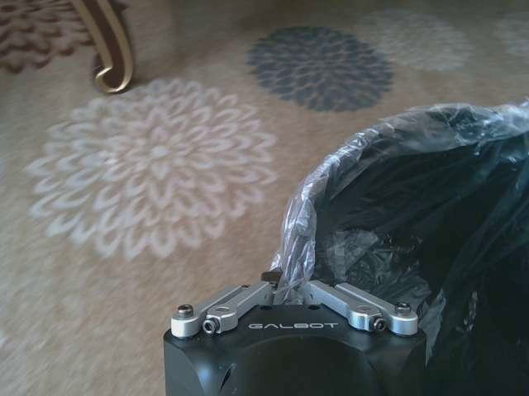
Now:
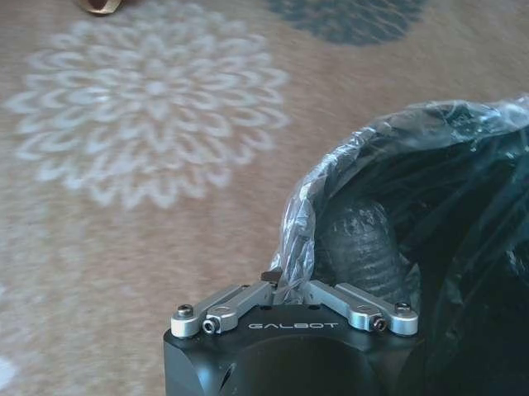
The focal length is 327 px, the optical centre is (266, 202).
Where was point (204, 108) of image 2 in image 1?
[202, 168]
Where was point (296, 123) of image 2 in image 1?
[284, 179]
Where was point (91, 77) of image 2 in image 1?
[102, 144]
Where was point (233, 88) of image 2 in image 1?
[227, 150]
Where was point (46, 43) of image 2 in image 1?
[65, 116]
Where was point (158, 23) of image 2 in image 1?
[162, 98]
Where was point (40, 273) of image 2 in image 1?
[43, 321]
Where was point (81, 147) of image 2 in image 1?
[89, 203]
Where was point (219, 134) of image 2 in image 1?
[215, 190]
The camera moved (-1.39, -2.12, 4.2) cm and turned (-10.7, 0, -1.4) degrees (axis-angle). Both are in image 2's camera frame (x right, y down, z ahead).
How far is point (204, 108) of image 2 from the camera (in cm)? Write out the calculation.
Same point in image 1: (202, 168)
Lens distortion: small
Corrected for the turn = (202, 168) rotated by (10.7, 0, 1.4) degrees = (201, 103)
Disparity in y = 103 - 108 = -5 px, too small to triangulate
Estimated depth ≈ 54.1 cm
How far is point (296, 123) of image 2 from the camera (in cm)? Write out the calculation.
Same point in image 1: (284, 179)
Lens distortion: small
Corrected for the turn = (284, 179) rotated by (10.7, 0, 1.4) degrees = (286, 117)
Disparity in x = 286 - 296 = -10 px
Pixels from centre = 286 - 266 = 20 px
Depth = (focal length · move right - pixels from centre · move ahead) / disparity = (327 · (-1.39) - 20 · 4.2) / (-10) = (-454.53 - 84) / (-10) = -538.53 / (-10) = 53.9 cm
